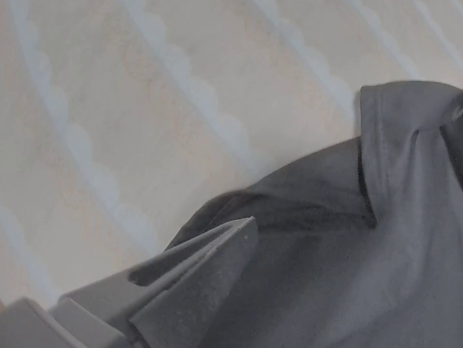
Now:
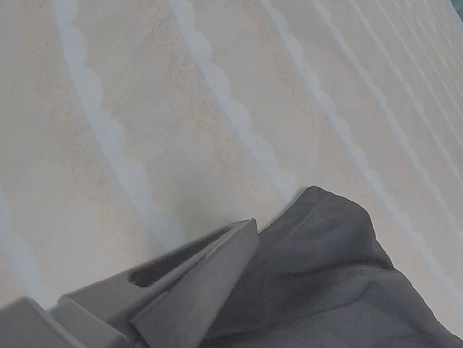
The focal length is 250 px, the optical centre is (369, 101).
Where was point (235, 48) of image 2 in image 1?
out of view
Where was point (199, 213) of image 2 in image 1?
[312, 26]
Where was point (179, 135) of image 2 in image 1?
out of view
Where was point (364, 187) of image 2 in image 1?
[429, 32]
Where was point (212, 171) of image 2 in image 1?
[318, 1]
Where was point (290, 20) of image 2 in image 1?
out of view
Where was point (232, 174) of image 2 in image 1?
[332, 5]
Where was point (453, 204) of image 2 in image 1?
out of view
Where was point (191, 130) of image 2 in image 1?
out of view
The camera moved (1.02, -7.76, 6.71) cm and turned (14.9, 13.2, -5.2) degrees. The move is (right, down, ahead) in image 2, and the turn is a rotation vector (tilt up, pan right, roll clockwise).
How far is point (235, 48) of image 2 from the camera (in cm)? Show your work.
Match in image 1: out of view, so can't triangulate
Depth by eye ~ 17.1 cm
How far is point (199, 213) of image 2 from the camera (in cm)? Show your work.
Match in image 1: (312, 26)
Lens distortion: too large to triangulate
Depth by eye ~ 11.5 cm
